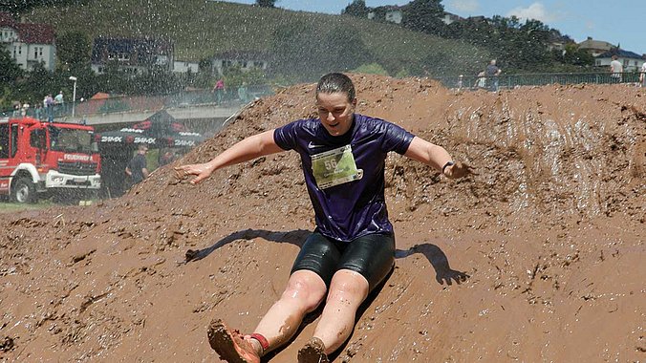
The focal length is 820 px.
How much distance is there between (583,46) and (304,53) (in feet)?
32.8

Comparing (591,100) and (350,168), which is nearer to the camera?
(350,168)

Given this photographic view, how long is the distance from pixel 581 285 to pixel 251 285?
1864 mm

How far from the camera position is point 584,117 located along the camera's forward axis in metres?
5.25

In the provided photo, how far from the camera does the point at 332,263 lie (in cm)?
441

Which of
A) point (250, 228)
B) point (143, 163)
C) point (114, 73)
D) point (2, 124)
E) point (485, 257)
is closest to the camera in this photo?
point (485, 257)

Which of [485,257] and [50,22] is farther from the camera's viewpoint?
[50,22]

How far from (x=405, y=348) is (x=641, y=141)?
82.0 inches

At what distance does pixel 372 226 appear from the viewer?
450cm

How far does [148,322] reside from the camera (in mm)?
4887

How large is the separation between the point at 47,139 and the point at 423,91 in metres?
15.9

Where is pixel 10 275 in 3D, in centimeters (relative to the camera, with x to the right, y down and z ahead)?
(-226, 68, 594)

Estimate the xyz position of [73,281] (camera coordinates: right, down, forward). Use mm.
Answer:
(-1673, 669, 5504)

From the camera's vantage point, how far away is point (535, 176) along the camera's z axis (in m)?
5.09

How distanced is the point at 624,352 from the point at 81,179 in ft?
59.3

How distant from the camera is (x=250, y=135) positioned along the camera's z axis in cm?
655

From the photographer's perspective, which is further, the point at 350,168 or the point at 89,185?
the point at 89,185

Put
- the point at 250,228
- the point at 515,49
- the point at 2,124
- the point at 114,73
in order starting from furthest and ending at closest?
1. the point at 114,73
2. the point at 515,49
3. the point at 2,124
4. the point at 250,228

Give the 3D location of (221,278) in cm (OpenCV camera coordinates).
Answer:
(-62, 59, 500)

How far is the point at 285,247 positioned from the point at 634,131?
2.27 metres

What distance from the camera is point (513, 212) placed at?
4965 mm

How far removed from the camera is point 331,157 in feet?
15.0

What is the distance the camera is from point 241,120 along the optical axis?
22.5ft
